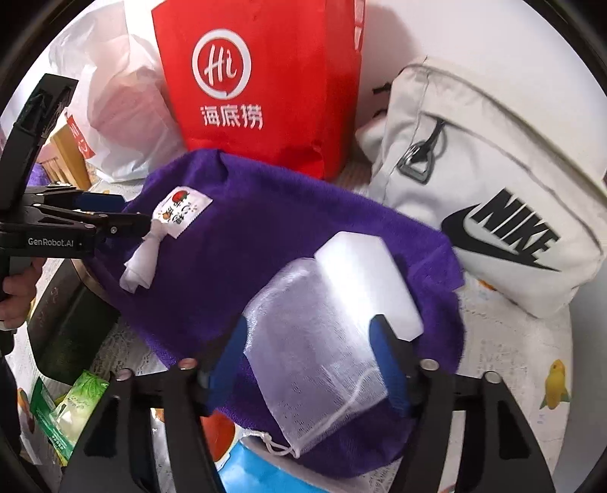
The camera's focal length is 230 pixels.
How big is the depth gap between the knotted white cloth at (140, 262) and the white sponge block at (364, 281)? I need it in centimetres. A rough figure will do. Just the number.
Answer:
4
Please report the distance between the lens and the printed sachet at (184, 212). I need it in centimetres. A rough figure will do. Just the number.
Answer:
24
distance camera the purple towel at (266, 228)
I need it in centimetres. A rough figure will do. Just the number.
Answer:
23
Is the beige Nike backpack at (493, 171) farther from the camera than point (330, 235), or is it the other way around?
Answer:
point (330, 235)
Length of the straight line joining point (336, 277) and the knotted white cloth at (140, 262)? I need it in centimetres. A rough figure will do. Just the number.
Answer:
19
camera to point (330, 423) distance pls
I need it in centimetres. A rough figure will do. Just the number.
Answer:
11
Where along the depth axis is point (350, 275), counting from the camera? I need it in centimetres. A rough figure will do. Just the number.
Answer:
16
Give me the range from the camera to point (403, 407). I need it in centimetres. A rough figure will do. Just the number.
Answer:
6
